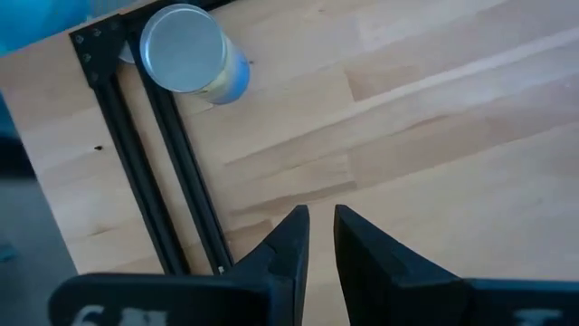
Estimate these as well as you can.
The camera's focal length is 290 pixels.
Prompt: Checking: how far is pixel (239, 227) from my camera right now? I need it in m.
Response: Roughly 0.343 meters from the viewpoint.

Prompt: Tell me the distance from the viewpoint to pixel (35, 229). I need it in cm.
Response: 126.6 centimeters from the camera.

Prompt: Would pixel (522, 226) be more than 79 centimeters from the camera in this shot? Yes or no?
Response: no

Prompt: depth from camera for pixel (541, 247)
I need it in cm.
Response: Around 32.6 centimeters.

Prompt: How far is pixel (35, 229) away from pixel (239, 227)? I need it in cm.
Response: Somewhere around 142.0 centimeters.

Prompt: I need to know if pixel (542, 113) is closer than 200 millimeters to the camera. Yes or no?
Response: no

